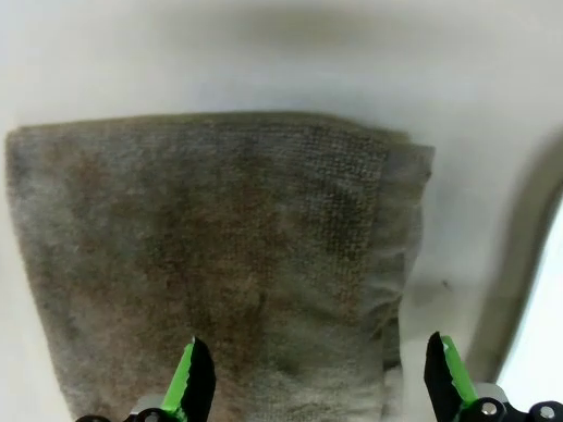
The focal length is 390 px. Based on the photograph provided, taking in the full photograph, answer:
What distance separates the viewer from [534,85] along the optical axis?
0.127 m

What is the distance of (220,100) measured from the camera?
13.6 cm

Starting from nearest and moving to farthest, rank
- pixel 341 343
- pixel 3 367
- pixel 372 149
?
pixel 372 149, pixel 341 343, pixel 3 367

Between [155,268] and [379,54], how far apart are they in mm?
112

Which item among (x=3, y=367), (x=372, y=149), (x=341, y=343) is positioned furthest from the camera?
(x=3, y=367)

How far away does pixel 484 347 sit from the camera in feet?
0.533

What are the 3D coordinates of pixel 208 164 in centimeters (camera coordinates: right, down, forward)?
(-2.5, -1.6, 13.2)

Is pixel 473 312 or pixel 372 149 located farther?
pixel 473 312

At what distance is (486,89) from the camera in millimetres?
130

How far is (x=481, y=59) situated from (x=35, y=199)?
0.180 metres

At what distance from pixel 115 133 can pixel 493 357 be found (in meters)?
0.192

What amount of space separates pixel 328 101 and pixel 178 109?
0.054m

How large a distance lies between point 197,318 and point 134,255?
3.5 cm

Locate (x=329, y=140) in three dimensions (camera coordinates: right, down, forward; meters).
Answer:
(0.015, -0.022, 0.123)

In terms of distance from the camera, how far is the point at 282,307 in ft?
0.474

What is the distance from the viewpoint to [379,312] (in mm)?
140

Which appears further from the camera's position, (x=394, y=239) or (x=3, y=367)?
(x=3, y=367)

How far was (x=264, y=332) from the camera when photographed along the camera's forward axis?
14.8 cm

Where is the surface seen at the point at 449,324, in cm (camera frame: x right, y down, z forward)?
(7.4, 5.0, 15.9)

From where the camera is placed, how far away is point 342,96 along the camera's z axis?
13.4cm

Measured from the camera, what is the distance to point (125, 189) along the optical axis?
136 mm

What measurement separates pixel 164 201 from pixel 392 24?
0.102 m

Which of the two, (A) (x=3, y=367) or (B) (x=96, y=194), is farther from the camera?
(A) (x=3, y=367)
